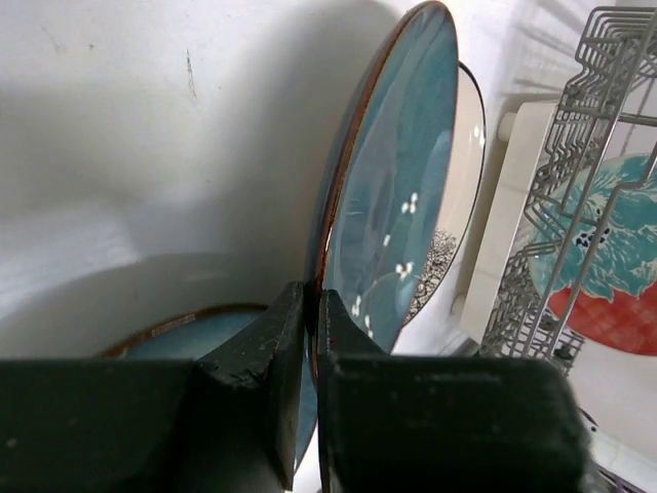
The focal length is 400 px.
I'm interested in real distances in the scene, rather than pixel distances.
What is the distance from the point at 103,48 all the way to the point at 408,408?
14.8 cm

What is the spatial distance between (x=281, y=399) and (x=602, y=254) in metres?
0.486

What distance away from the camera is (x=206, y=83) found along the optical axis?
0.526 feet

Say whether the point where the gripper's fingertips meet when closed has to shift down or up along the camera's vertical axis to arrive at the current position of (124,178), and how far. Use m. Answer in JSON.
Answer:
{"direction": "up", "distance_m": 0.043}

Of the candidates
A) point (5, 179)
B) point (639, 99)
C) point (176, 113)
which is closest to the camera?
point (5, 179)

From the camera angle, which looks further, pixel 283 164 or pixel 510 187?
pixel 510 187

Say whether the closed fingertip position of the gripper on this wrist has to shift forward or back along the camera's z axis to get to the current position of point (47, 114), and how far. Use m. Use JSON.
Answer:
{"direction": "back", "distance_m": 0.025}

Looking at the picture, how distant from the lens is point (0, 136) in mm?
117

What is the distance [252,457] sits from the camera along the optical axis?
6.4 cm

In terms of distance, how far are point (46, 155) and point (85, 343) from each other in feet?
0.246

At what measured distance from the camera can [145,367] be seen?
0.034m

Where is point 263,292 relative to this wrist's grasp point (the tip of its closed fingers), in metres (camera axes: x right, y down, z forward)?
(-0.031, 0.007, 0.081)

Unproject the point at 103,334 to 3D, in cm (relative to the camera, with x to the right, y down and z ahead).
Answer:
(-9.2, 3.4, 16.4)

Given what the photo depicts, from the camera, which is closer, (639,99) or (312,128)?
(312,128)

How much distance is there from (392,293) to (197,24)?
20.1cm

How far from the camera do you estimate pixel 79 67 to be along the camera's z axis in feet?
0.413

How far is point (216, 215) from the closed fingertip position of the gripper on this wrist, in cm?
6.8

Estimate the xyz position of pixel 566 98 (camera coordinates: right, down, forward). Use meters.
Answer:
(0.227, -0.145, 0.381)

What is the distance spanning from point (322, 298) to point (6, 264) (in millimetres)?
104

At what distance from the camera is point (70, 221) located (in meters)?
0.140

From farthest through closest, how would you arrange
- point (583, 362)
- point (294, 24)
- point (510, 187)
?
point (583, 362), point (510, 187), point (294, 24)

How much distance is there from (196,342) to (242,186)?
0.075m

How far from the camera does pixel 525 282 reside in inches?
19.24

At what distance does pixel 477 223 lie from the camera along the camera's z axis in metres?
0.459

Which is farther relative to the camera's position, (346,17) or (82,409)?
(346,17)

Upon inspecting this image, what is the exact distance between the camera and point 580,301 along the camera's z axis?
471mm

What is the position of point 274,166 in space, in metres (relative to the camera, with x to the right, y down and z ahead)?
(-0.027, -0.042, 0.203)
